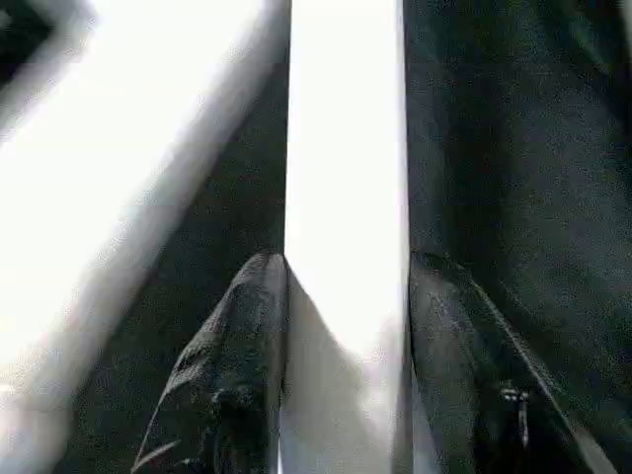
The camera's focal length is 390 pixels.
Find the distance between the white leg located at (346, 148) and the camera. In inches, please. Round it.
Looks like 4 inches.
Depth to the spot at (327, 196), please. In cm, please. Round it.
Roughly 10 centimeters.
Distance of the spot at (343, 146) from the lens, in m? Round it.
About 0.10 meters.
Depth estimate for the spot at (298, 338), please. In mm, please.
94 millimeters, roughly.
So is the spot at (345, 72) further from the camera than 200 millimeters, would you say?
no
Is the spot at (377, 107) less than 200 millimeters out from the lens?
yes
